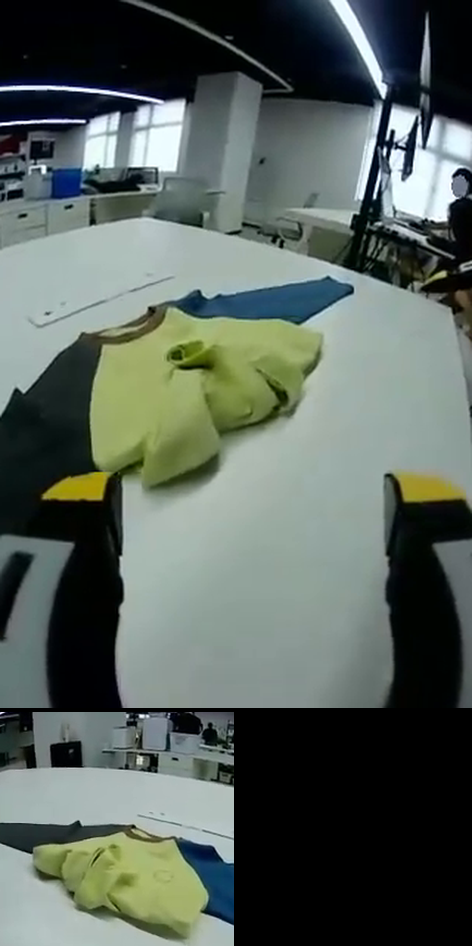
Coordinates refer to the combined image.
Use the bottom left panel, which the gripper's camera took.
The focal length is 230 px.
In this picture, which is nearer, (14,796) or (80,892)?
(80,892)

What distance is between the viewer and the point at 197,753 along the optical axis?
7.904 feet

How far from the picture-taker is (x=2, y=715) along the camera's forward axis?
17.098 feet

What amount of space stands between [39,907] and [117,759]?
3127 mm

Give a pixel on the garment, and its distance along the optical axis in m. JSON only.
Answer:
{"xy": [129, 877], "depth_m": 0.327}

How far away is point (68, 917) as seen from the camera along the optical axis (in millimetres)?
289

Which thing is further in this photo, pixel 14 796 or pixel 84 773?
pixel 84 773

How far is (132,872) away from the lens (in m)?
0.342

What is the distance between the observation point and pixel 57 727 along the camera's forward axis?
2842mm

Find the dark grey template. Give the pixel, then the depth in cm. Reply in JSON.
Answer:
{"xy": [37, 833], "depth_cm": 54.2}

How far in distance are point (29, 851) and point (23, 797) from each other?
0.500m

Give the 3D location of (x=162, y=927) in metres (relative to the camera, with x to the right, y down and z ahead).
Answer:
(0.058, 0.124, 0.265)

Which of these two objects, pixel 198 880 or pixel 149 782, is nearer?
pixel 198 880

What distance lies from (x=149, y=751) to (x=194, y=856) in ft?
7.383

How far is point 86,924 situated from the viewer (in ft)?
0.904

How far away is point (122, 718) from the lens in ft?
10.723

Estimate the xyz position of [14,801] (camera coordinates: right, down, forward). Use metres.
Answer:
(-0.399, -0.121, 0.839)

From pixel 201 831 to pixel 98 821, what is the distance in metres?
0.259

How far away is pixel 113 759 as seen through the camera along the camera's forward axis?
3.192 meters
